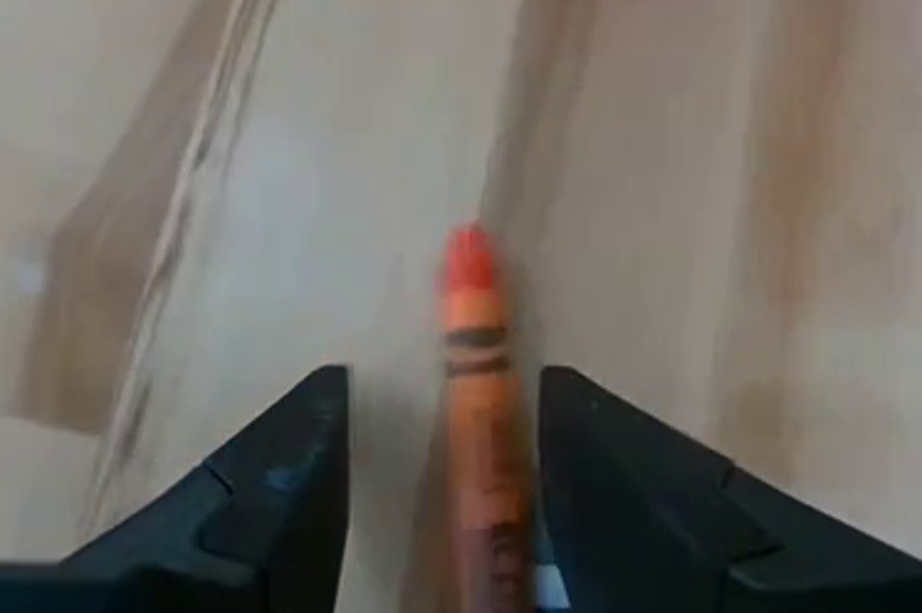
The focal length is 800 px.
Compared with the fingertips, the orange-red crayon sits off to the side by 5mm to the right.
